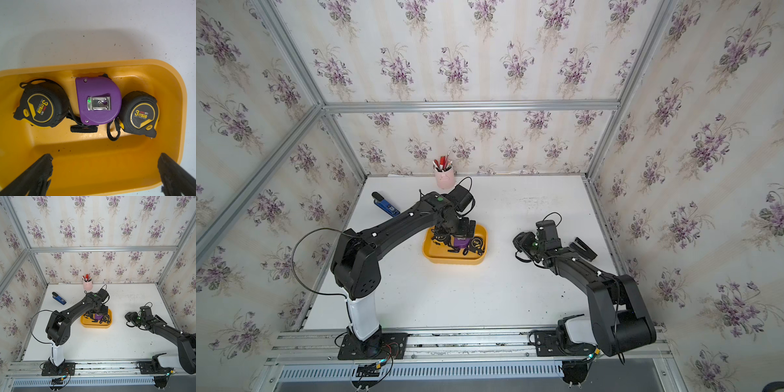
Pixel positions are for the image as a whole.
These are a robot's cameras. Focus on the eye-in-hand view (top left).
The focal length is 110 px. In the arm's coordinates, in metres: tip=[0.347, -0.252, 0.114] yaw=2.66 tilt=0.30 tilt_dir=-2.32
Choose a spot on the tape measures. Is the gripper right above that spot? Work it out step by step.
Tape measures: pixel (97, 100)
Where the gripper would land: (101, 123)
Error right in the picture ≈ -0.004 m
Error up in the picture ≈ 0.034 m
Picture right, in the arm's axes = (cos(yaw), sin(yaw)) = (cos(2.66), sin(2.66)) = (-0.886, 0.463)
Picture up, in the arm's axes = (-sin(yaw), cos(yaw)) = (-0.463, -0.886)
Move = error right · picture right + error up · picture up = -0.004 · (-0.886, 0.463) + 0.034 · (-0.463, -0.886) = (-0.012, -0.032) m
Goal = tip + move = (0.347, -0.252) + (-0.012, -0.032) = (0.335, -0.284) m
Length of the move = √((-0.012)² + (-0.032)²) = 0.034 m
Lined up (within 0.02 m)? 0.034 ≥ 0.02, so no
